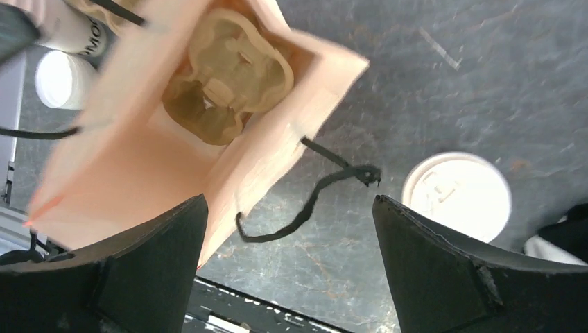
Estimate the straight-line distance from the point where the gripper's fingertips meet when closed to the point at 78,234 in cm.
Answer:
20.8

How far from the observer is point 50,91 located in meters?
0.487

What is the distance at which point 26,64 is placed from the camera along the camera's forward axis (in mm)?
578

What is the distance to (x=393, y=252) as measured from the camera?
0.391 feet

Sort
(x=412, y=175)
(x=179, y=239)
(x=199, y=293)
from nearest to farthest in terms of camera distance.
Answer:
(x=179, y=239)
(x=412, y=175)
(x=199, y=293)

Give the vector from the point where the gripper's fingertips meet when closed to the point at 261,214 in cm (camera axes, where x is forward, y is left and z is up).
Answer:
(29.3, 4.4, -5.3)

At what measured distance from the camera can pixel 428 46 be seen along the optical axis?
37.4cm

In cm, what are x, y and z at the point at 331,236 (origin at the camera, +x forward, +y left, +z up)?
(41.4, -5.4, -9.6)

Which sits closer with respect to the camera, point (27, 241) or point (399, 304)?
point (399, 304)

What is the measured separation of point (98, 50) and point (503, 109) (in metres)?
0.622

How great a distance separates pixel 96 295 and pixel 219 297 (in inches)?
17.39

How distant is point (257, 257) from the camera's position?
0.446 meters

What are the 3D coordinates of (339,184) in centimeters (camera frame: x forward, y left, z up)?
(40.9, -6.4, -2.4)

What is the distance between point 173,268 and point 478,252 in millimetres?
95

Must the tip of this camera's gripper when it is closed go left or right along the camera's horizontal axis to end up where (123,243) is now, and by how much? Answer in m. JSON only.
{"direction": "left", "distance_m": 0.047}

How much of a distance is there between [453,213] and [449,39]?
0.228 meters

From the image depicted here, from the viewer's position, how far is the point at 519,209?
34.9 centimetres

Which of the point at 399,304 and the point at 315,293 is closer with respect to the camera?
the point at 399,304

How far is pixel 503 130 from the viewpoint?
1.157 ft

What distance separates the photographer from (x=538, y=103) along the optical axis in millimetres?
342

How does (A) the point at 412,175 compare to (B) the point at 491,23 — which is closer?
(A) the point at 412,175

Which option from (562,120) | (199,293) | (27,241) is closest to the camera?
(562,120)

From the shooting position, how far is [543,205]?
1.125ft

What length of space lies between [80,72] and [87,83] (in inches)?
0.78

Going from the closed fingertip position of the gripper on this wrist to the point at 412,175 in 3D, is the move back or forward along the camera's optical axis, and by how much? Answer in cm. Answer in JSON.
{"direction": "forward", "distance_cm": 13.0}

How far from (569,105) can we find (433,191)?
215 mm

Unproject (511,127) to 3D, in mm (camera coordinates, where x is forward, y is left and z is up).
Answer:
(350, -258, 47)
